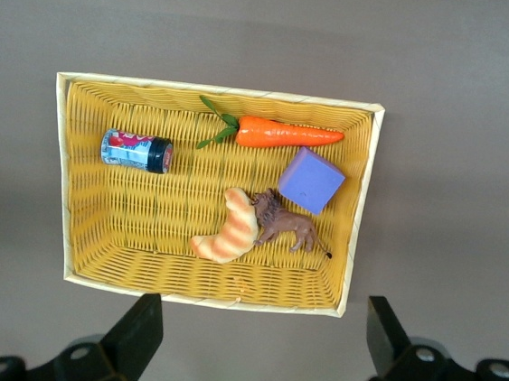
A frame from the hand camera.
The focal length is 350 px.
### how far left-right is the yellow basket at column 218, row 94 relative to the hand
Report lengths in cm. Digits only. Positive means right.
-7.4

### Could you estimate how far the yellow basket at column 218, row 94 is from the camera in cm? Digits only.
41.7

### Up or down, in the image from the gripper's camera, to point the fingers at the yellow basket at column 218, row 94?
up

